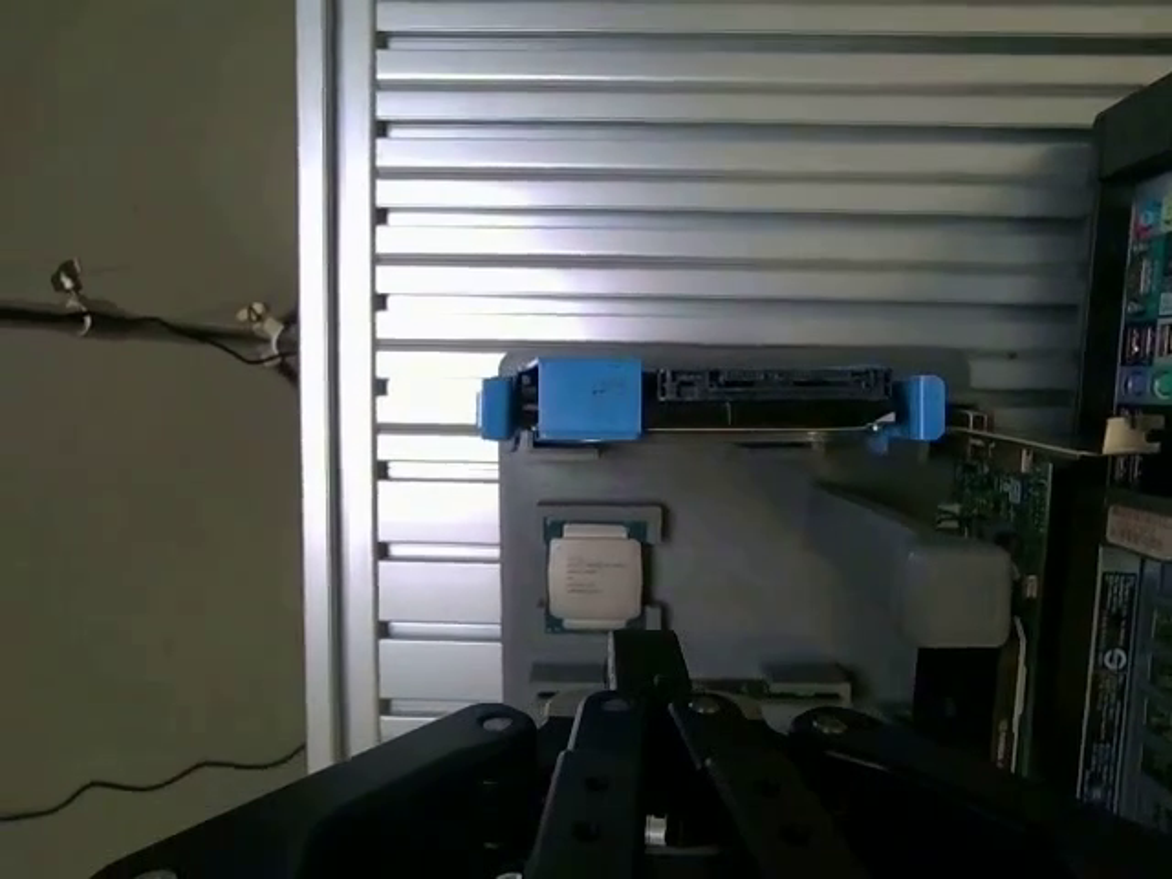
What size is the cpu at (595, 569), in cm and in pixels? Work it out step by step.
True size ≈ 4.7 cm
Edges: (595, 524), (595, 630)
Apparent size = 630 - 524 = 106 px
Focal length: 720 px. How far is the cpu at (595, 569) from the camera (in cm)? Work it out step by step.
Depth = focal length × true size / apparent size = 720 × 4.7 / 106 = 31.9 cm
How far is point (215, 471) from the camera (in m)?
1.141
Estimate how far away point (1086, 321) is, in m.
0.307
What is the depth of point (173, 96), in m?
1.101
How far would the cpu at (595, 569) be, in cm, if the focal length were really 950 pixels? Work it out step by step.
Depth = focal length × true size / apparent size = 950 × 4.7 / 106 = 42.1 cm
